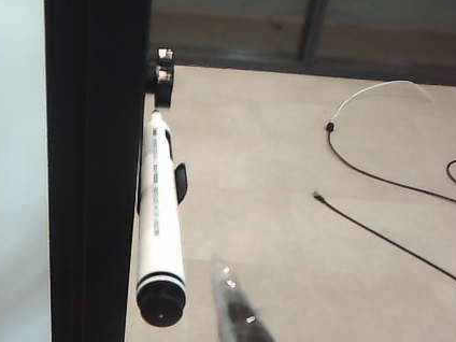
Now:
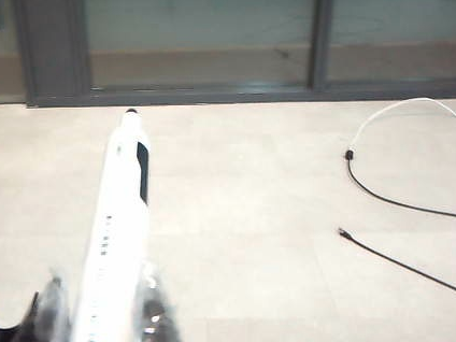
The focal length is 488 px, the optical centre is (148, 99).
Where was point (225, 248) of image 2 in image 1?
[208, 200]
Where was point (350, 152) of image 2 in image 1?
[331, 124]
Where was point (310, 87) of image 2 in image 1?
[300, 61]
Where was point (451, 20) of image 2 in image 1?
[441, 10]
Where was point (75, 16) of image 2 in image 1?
out of view
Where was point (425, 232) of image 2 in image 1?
[391, 202]
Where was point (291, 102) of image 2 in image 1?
[280, 73]
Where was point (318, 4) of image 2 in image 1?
out of view
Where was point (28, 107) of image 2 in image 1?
hidden
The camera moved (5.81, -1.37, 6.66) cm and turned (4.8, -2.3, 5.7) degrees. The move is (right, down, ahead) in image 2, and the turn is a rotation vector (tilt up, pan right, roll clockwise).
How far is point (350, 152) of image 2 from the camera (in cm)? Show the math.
Same point in image 1: (331, 124)
Lens distortion: small
With the camera's turn undone = (331, 124) rotated by (-4.8, 2.3, -5.7) degrees = (359, 146)
Parallax in x = 359 - 350 = 9 px, too small to triangulate
Depth ≈ 179.5 cm
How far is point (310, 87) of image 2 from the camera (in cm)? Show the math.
Same point in image 1: (300, 61)
Lens distortion: small
With the camera's turn undone = (300, 61) rotated by (-4.8, 2.3, -5.7) degrees = (318, 86)
Parallax in x = 318 - 310 = 8 px, too small to triangulate
Depth ≈ 219.1 cm
